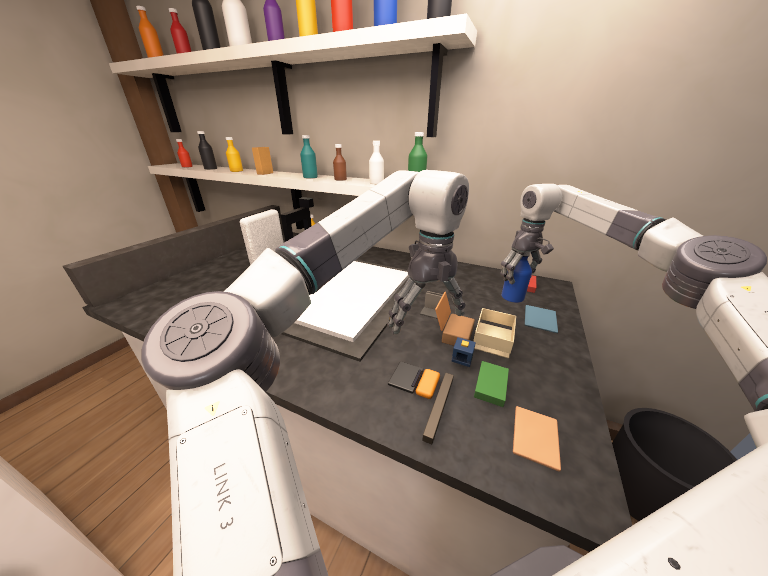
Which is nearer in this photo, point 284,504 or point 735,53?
point 284,504

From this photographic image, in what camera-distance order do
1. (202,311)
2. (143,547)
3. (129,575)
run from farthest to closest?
(143,547)
(129,575)
(202,311)

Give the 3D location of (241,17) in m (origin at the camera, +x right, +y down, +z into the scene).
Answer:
(-0.700, -1.329, 1.384)

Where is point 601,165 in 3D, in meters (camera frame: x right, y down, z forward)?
(0.901, -0.507, 1.167)

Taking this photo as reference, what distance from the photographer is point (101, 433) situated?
1.672 meters

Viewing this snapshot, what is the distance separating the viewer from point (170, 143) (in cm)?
217.6

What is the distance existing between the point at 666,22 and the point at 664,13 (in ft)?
0.091

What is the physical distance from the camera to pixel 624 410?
160.0 cm

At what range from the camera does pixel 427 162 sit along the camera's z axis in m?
1.449

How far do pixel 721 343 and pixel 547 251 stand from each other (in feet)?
1.260

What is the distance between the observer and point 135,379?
2.029 metres

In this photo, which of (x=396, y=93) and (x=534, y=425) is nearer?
(x=534, y=425)

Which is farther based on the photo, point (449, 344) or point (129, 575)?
point (129, 575)

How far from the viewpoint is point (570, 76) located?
3.569 ft

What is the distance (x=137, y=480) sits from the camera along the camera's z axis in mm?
1451

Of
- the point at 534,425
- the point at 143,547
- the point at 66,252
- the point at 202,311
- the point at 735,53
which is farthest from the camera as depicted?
the point at 66,252

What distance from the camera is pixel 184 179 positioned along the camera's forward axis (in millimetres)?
2301

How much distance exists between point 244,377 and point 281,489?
0.309 feet

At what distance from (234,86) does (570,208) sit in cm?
199.9

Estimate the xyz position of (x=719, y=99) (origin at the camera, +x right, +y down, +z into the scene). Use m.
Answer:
(1.144, -0.643, 0.961)

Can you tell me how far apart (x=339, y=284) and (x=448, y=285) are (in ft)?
2.737

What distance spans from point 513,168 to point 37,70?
107.90 inches

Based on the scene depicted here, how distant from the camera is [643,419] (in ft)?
4.670
